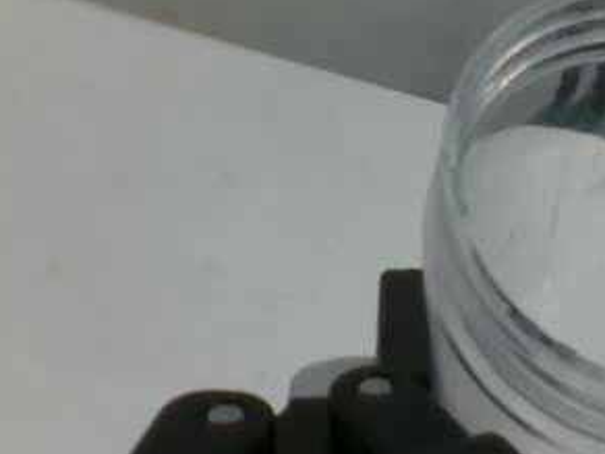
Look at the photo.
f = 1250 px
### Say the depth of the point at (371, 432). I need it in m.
0.136 m.

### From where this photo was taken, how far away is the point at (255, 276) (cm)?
75.2 cm.

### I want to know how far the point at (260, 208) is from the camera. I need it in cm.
79.4 cm.

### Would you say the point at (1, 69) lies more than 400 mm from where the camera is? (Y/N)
Y.

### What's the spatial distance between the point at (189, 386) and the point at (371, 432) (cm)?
55.6 cm.

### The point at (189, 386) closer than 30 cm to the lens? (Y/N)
N.

